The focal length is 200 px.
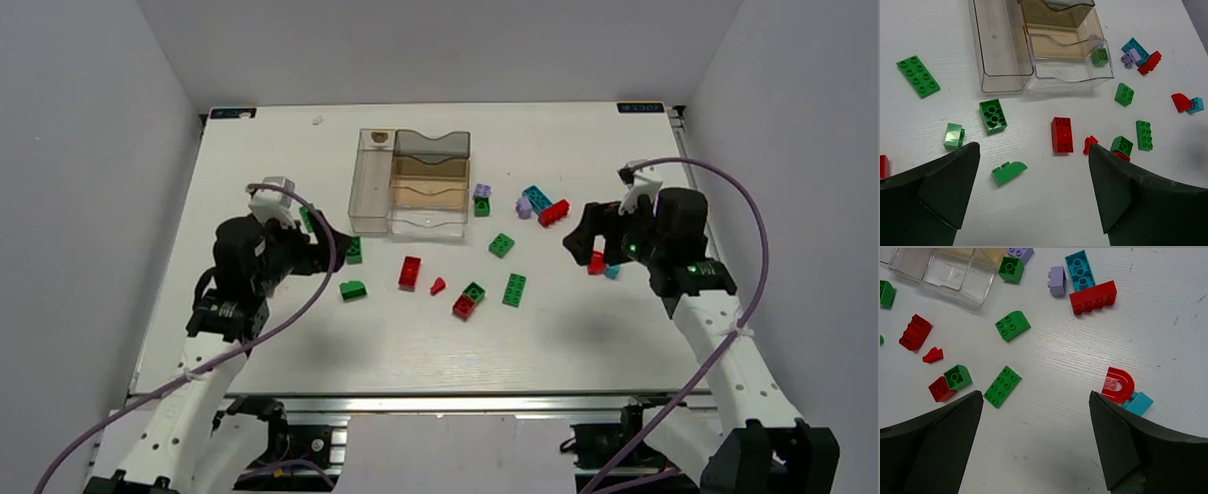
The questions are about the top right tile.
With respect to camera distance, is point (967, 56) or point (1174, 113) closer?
point (967, 56)

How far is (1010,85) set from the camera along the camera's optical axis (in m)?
0.336

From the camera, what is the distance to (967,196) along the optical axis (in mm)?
127

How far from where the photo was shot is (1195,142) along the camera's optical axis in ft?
1.644

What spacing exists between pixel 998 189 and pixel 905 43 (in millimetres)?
277

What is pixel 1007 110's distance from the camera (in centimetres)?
35.0

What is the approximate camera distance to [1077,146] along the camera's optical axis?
1.244 feet

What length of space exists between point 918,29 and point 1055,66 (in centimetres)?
25.2

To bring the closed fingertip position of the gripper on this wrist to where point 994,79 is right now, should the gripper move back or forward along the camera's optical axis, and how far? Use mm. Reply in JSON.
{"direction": "forward", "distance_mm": 154}

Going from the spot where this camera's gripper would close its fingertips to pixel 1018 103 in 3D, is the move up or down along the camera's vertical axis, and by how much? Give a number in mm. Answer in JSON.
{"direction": "up", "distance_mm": 56}

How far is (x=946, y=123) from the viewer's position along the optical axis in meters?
0.309

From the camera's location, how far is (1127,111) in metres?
0.449

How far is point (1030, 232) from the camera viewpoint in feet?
1.010

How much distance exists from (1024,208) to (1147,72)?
1.409 feet

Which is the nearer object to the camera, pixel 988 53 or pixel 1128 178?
pixel 1128 178

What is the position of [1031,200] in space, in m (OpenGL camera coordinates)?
(-0.014, -0.120, -0.322)

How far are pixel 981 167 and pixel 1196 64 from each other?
0.684 metres

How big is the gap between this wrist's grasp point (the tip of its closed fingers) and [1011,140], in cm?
19.3

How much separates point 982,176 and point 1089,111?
242mm

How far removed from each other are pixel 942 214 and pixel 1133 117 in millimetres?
444

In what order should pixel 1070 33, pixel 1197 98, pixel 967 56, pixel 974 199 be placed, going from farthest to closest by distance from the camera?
pixel 1197 98, pixel 1070 33, pixel 967 56, pixel 974 199

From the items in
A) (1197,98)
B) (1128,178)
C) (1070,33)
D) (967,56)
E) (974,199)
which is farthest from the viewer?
(1197,98)

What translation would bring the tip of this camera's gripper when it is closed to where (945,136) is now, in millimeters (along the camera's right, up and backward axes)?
(-129, 0, -137)

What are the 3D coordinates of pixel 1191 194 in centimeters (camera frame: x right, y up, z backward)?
(3.6, -1.7, -4.7)

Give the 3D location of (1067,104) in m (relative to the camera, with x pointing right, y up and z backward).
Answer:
(0.053, 0.040, -0.397)

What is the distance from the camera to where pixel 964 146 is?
0.131 meters

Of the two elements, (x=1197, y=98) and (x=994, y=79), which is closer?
(x=994, y=79)
